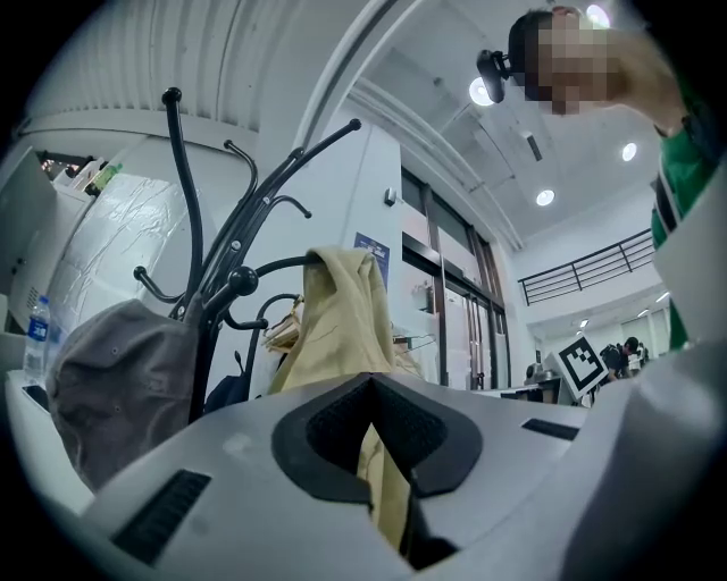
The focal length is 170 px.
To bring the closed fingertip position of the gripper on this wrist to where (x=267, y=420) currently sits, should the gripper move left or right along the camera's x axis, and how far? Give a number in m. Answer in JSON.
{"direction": "left", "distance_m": 0.048}

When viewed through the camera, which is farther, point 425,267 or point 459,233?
point 459,233

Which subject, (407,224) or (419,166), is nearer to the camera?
(407,224)

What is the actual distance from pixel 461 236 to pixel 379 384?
13.123ft

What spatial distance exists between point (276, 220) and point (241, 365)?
803mm

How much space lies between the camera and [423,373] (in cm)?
88.6

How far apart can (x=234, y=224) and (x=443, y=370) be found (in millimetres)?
2122

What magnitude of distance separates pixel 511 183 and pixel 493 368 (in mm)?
3987

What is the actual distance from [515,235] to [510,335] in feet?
9.194

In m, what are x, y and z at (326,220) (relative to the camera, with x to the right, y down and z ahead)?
(-0.265, -0.468, 1.090)

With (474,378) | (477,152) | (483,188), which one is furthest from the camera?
(483,188)

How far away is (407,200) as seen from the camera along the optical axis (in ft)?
8.324

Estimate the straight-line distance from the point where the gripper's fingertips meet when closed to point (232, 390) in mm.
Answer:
543

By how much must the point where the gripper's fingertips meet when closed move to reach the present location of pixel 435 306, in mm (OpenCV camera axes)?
(853, 154, 1928)

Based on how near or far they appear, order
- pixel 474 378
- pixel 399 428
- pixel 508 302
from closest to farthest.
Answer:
pixel 399 428
pixel 474 378
pixel 508 302

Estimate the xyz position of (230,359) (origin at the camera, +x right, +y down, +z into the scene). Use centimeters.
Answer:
(-59.2, 30.1, 60.3)

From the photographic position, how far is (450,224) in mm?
3185

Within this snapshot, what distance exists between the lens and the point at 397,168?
1.877m

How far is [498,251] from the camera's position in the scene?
3796mm

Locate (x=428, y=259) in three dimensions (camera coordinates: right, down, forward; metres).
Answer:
(0.792, -0.393, 2.081)

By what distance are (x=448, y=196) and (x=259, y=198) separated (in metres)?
3.870

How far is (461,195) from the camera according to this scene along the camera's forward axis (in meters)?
3.027

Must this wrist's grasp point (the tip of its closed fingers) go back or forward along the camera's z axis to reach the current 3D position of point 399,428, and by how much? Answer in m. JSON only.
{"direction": "back", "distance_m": 0.032}

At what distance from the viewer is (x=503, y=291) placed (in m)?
3.462

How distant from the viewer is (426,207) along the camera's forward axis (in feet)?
8.943

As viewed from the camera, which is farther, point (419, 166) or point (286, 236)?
point (419, 166)

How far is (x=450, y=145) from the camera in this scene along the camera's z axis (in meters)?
2.288
